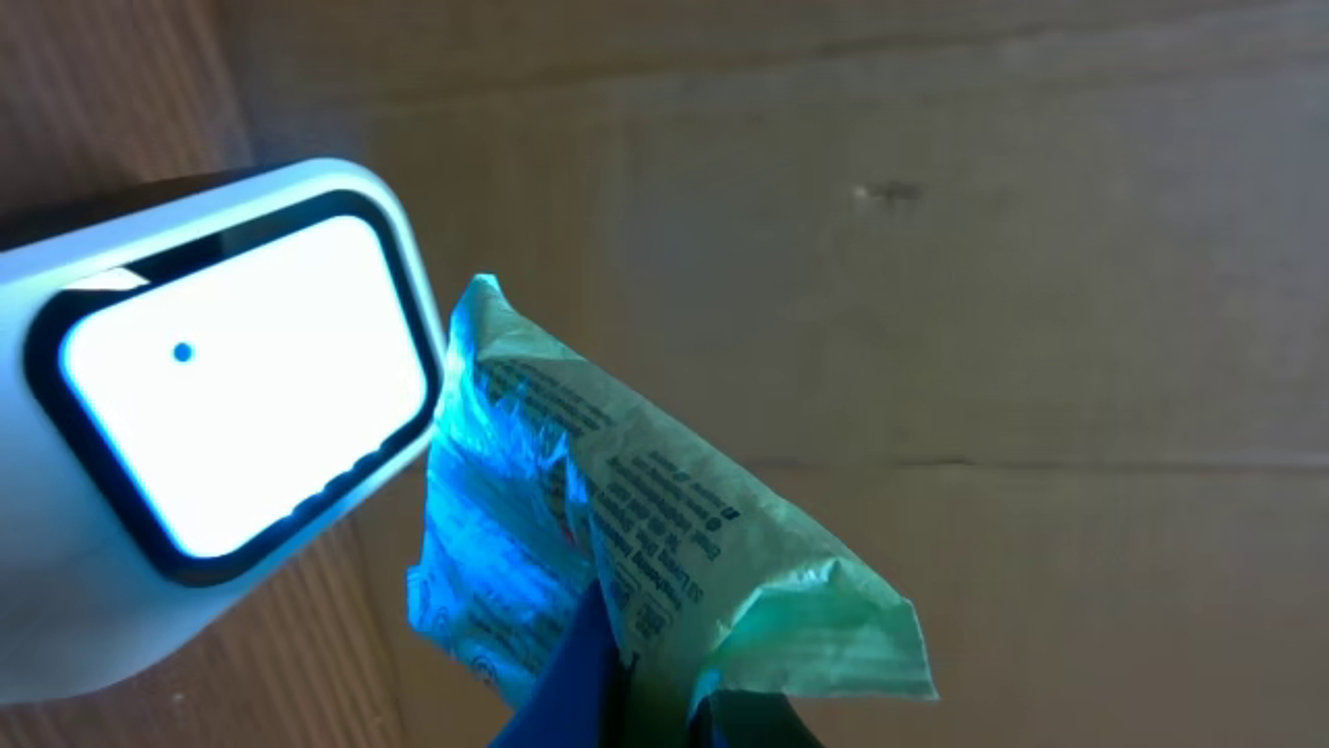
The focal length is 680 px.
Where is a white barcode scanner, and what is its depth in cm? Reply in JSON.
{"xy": [223, 339], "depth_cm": 14.7}
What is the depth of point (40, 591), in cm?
13.0
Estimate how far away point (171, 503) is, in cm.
14.0
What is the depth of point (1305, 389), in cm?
22.7
